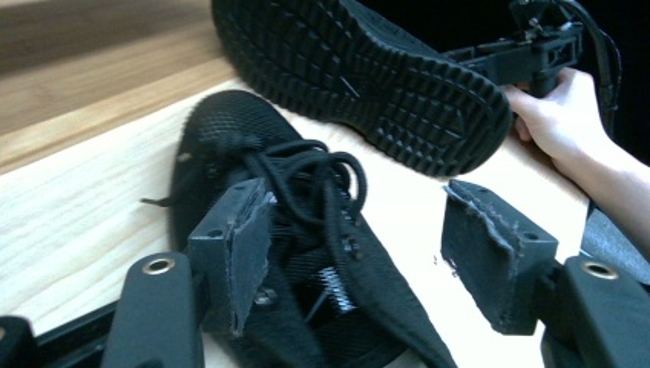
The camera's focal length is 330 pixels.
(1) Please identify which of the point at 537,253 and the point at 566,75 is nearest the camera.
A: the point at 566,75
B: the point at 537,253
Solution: B
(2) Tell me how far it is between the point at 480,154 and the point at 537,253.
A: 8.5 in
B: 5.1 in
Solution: A
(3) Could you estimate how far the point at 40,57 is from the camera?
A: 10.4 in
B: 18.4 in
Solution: A
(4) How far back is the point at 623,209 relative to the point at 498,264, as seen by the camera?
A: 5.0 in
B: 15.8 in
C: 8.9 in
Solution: C
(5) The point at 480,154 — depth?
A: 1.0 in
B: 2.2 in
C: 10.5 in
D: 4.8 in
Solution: C
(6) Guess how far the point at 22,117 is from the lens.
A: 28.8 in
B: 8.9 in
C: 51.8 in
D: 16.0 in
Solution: B
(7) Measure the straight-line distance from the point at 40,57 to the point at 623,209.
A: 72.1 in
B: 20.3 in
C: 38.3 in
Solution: B
